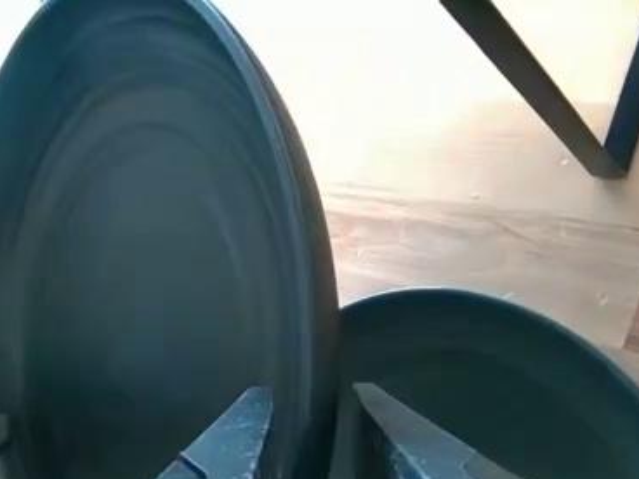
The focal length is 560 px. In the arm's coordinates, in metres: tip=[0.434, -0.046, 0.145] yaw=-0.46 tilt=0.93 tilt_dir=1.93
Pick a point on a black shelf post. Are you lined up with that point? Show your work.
Black shelf post: pixel (638, 87)
Going straight down, the gripper lands at: (311, 409)
Offset right in the image: about 0.042 m
Offset up in the image: about 0.125 m
Image right, in the arm's axes = (cos(yaw), sin(yaw)) = (cos(-0.46), sin(-0.46)) = (0.896, -0.444)
Image up, in the arm's axes = (-sin(yaw), cos(yaw)) = (0.444, 0.896)
Move = offset right * image right + offset up * image up = 0.042 * (0.896, -0.444) + 0.125 * (0.444, 0.896) = (0.093, 0.093) m
New position = tip + move = (0.434, -0.046) + (0.093, 0.093) = (0.527, 0.047) m
Length of the move = sqrt(0.093^2 + 0.093^2) = 0.132 m
Lined up (within 0.02 m)? 0.132 >= 0.02, so no
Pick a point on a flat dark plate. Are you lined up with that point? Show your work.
Flat dark plate: pixel (507, 417)
Going straight down, the gripper lands at: (311, 409)
Offset right in the image: about -0.016 m (measured in the arm's xy plane; from this camera angle, the point appears right of the landing spot)
Offset up in the image: about 0.002 m
Image right, in the arm's axes = (cos(yaw), sin(yaw)) = (cos(-0.46), sin(-0.46)) = (0.896, -0.444)
Image up, in the arm's axes = (-sin(yaw), cos(yaw)) = (0.444, 0.896)
Move = offset right * image right + offset up * image up = -0.016 * (0.896, -0.444) + 0.002 * (0.444, 0.896) = (-0.013, 0.009) m
New position = tip + move = (0.434, -0.046) + (-0.013, 0.009) = (0.421, -0.037) m
Length of the move = sqrt((-0.013)^2 + 0.009^2) = 0.016 m
Lined up (within 0.02 m)? 0.016 < 0.02, so yes
